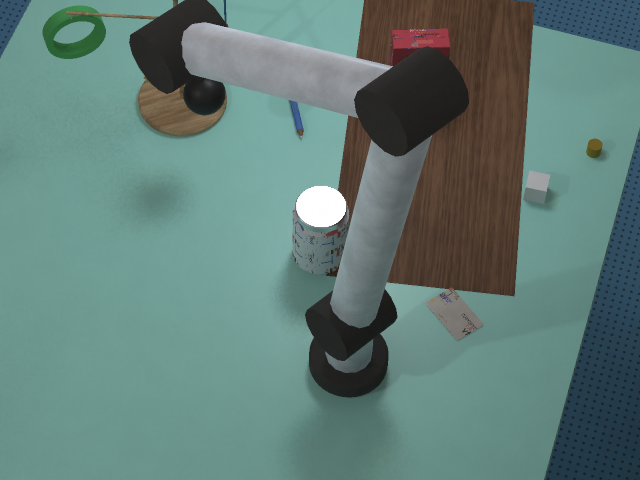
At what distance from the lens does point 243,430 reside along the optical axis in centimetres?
276.8

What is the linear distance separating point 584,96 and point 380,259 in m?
0.815

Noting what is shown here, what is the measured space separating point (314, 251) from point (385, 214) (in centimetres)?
51.6

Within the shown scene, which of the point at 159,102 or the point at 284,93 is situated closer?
the point at 284,93

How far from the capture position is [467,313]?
113.79 inches

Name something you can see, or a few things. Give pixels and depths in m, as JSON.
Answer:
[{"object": "jar", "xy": [319, 229], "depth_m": 2.819}, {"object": "ball", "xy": [204, 95], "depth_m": 2.860}]

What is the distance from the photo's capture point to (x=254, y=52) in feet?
7.543

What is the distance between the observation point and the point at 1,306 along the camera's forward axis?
2883 millimetres

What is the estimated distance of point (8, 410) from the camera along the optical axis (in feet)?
9.119

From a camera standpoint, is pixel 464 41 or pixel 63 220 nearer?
pixel 63 220

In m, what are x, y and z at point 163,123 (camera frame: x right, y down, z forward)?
(-0.267, -0.199, 3.076)

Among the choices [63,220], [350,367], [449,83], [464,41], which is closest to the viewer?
[449,83]

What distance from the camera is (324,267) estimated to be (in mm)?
2905

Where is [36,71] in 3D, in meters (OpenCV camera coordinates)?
(-0.496, -0.295, 3.152)

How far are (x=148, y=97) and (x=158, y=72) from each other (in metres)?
0.710

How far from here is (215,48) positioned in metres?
2.338

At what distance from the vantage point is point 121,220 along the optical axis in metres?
2.980

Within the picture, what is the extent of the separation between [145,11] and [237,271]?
1.904 ft
